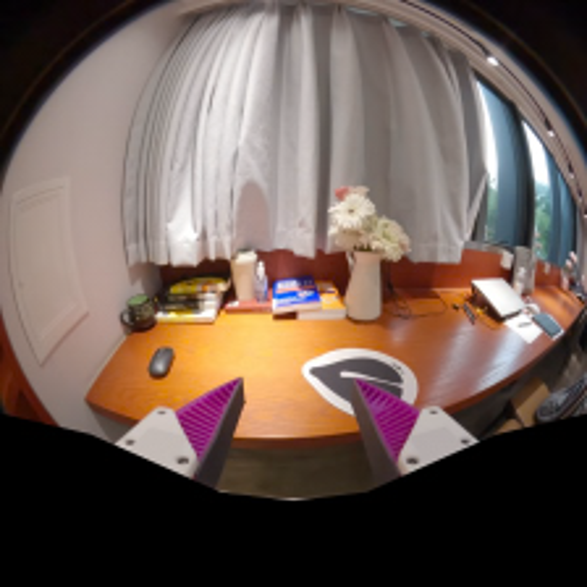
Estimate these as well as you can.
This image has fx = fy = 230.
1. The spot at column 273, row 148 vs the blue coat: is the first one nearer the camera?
There isn't a blue coat in this view.
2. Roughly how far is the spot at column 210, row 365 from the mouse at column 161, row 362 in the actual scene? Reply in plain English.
Roughly 12.6 cm in a straight line.
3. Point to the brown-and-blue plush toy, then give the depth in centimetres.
I can't find the brown-and-blue plush toy in this picture.
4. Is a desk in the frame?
yes
